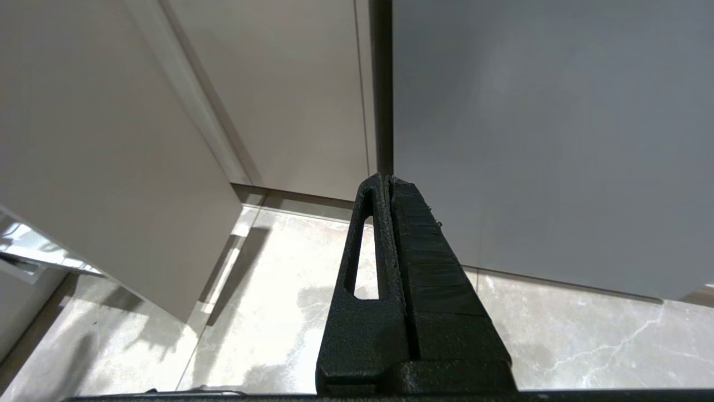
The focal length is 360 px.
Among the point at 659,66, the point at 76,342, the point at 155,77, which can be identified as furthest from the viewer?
the point at 76,342

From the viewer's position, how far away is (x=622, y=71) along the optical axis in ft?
1.199

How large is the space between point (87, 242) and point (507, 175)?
0.565 meters

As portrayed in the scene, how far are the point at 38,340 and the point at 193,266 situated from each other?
40.6cm

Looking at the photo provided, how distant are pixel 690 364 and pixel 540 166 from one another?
0.515 m

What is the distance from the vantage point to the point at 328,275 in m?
0.744

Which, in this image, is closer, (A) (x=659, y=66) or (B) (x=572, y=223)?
(A) (x=659, y=66)

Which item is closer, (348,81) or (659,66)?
(659,66)

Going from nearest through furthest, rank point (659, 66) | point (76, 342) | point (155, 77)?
point (659, 66) < point (155, 77) < point (76, 342)

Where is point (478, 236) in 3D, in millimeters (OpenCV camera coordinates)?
(219, 62, 660)

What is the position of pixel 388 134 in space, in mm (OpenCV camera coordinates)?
(49, -115, 604)

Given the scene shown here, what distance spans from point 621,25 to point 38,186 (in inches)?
24.18

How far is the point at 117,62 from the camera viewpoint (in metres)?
0.447

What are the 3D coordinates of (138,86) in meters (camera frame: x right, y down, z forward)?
(-0.298, -0.157, 0.479)

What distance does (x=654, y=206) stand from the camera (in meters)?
0.502

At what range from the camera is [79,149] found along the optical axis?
41.9cm

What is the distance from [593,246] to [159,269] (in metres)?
0.717

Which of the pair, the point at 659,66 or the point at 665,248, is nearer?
the point at 659,66

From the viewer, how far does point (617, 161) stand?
1.493 ft

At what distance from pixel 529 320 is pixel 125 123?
758mm

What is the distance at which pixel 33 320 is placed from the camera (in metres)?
0.724

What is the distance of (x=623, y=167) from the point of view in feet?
1.512

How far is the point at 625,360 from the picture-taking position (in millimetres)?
653
